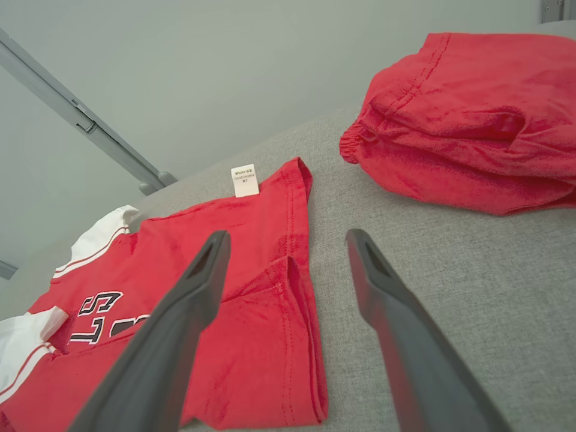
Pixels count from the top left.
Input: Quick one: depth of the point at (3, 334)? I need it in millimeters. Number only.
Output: 340
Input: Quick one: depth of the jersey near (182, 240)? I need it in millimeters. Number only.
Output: 300
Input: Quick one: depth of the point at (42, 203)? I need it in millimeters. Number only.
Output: 855
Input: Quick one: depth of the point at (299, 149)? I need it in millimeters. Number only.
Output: 322
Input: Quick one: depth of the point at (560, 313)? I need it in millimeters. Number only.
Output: 142
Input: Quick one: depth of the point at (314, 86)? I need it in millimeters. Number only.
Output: 627
